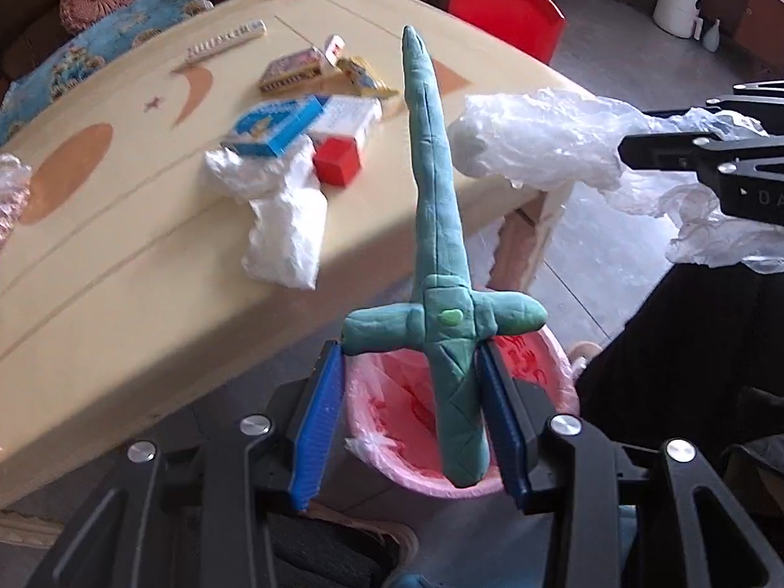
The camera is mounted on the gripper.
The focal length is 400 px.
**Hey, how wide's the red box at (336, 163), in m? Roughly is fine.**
0.04 metres

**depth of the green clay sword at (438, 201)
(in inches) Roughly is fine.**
5 inches

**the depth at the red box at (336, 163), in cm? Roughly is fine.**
31 centimetres

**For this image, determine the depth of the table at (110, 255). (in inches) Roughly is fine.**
12 inches

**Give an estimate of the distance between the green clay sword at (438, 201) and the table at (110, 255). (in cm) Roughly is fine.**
36 centimetres

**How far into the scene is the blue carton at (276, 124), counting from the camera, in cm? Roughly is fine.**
31 centimetres

